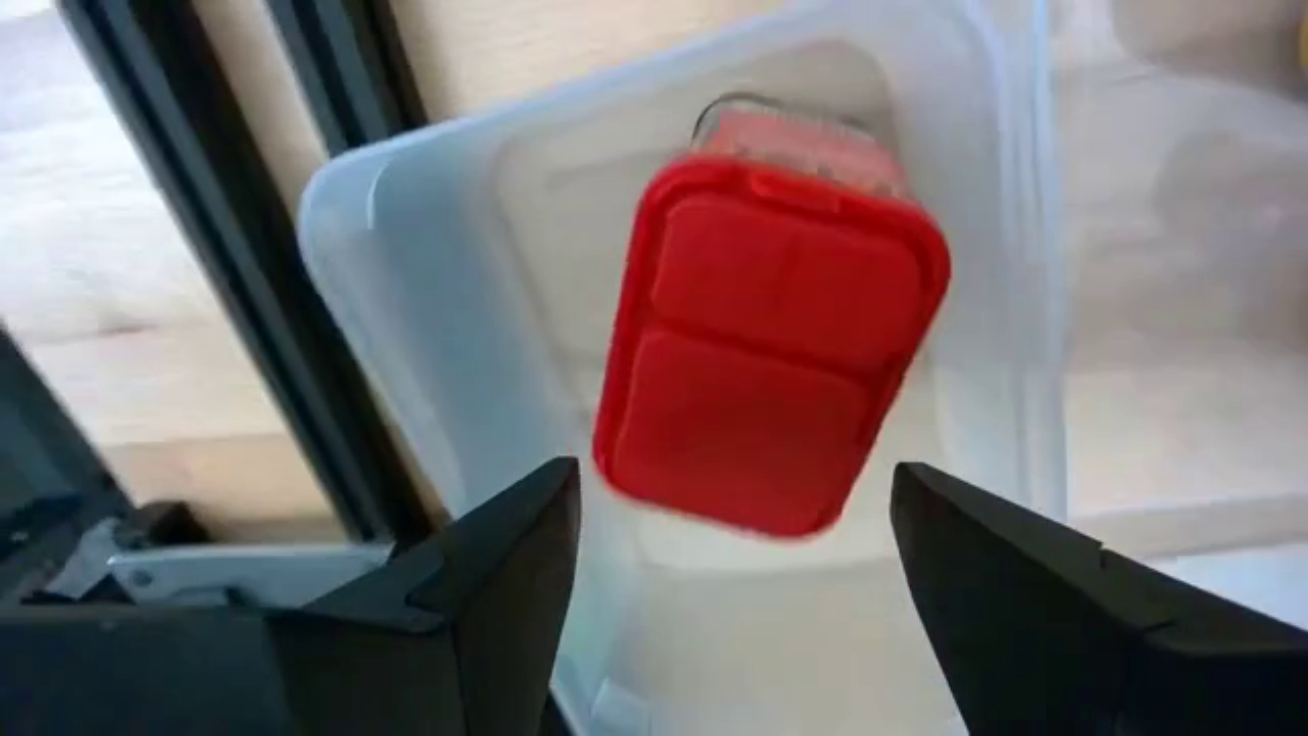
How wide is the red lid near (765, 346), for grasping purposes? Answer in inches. The breadth of the red lid near (765, 346) is about 1.8 in.
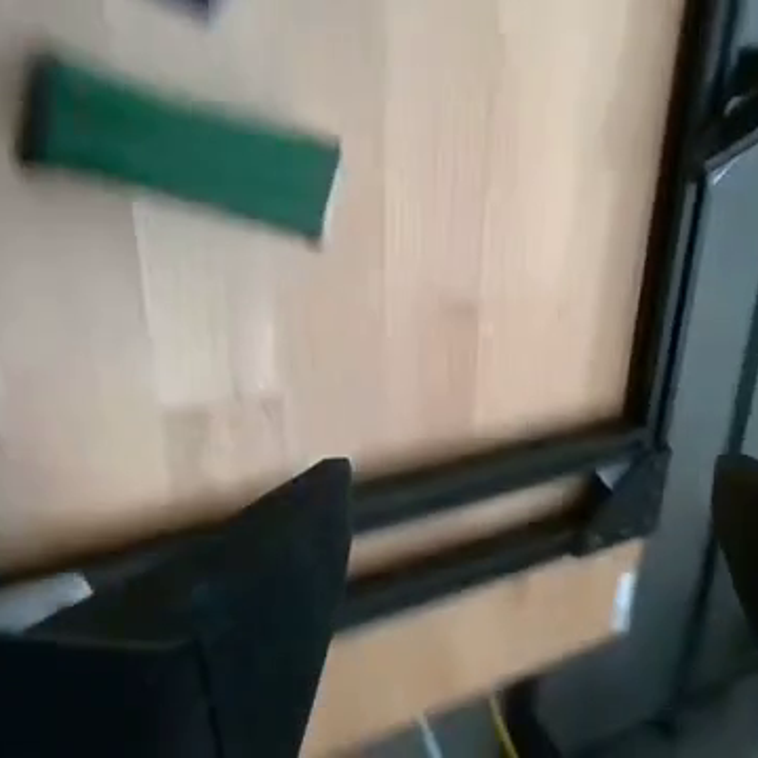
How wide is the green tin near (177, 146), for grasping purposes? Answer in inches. The breadth of the green tin near (177, 146) is about 1.0 in.
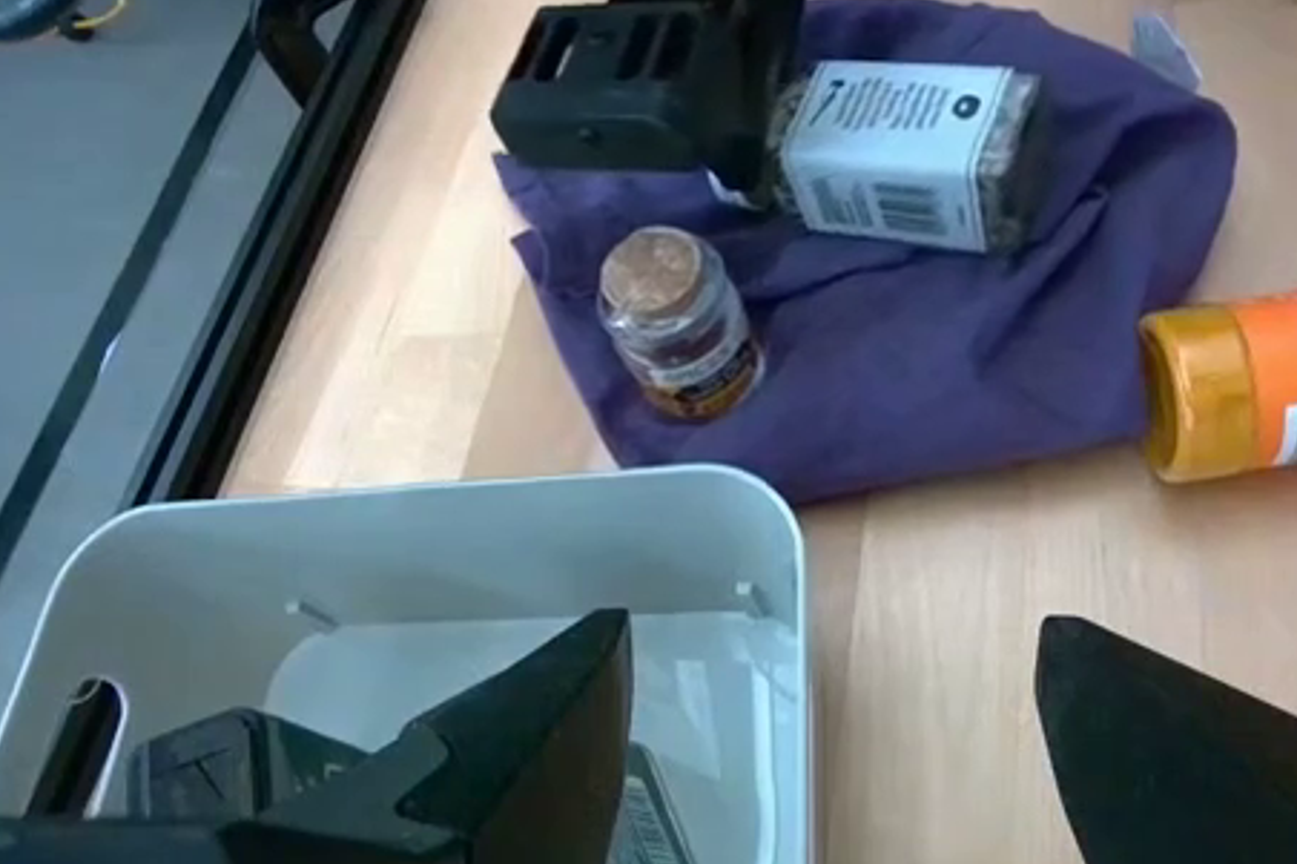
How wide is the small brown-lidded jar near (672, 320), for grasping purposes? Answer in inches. The breadth of the small brown-lidded jar near (672, 320) is about 1.7 in.
